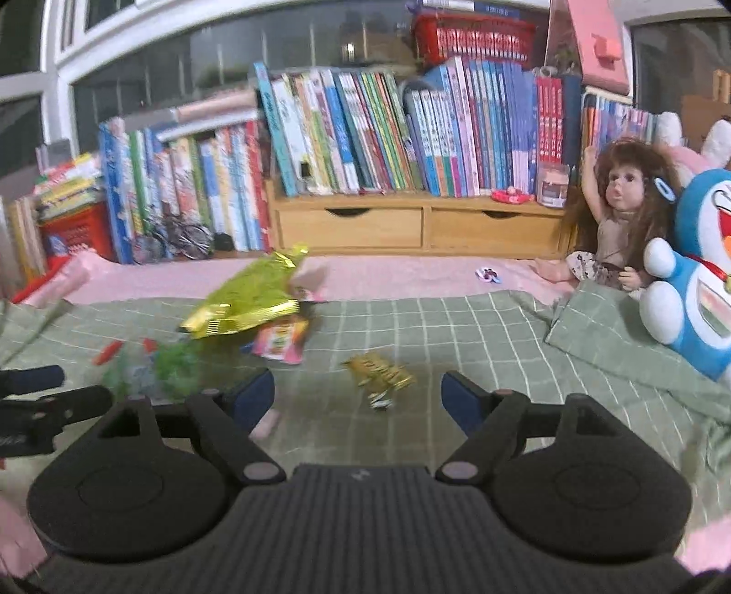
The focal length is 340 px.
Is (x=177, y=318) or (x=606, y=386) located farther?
(x=177, y=318)

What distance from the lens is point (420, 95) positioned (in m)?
0.452

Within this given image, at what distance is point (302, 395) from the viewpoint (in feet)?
0.919

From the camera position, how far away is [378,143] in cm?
54.1

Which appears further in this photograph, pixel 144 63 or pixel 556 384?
pixel 144 63

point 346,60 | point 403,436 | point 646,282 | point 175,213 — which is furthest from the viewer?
point 346,60

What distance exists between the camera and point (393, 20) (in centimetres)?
59.1

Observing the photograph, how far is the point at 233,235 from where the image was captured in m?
0.608

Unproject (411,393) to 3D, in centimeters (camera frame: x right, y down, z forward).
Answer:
(4.2, 8.6, 27.9)

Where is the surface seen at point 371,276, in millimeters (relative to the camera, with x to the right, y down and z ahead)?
(13, -22, 474)

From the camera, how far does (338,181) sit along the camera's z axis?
22.42 inches

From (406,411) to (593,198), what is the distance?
40.0 centimetres

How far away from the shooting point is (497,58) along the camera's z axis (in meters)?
0.442

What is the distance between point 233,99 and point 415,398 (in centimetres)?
54.5

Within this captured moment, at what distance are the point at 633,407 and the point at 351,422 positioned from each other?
260mm

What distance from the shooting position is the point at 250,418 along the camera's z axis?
10.0 centimetres

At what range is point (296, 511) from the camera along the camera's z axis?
0.046 metres

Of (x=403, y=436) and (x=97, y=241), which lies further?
(x=97, y=241)

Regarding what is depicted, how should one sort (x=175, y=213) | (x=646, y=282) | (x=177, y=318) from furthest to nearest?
1. (x=175, y=213)
2. (x=177, y=318)
3. (x=646, y=282)

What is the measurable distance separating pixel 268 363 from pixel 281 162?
370 mm

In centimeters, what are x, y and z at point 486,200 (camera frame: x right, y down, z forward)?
(19.9, -14.7, 50.8)

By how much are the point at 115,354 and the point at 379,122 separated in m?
0.524

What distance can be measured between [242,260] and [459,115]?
16.84 inches
